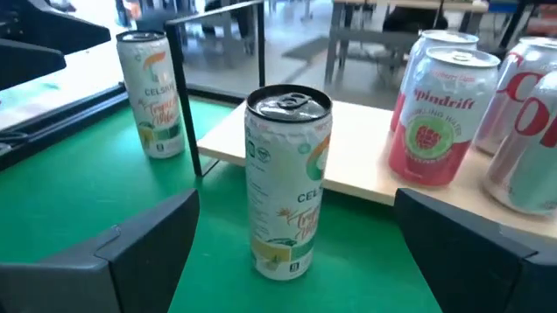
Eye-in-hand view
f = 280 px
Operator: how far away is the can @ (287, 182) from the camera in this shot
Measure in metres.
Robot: roughly 0.180 metres
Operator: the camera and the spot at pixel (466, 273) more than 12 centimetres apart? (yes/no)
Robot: no
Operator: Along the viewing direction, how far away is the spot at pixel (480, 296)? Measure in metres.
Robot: roughly 0.069 metres
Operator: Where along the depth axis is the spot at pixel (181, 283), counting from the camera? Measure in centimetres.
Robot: roughly 25.1 centimetres
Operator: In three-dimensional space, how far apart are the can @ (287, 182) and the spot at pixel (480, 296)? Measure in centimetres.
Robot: roughly 12.0 centimetres
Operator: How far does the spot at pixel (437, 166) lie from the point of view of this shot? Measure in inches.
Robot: roughly 10.4 inches
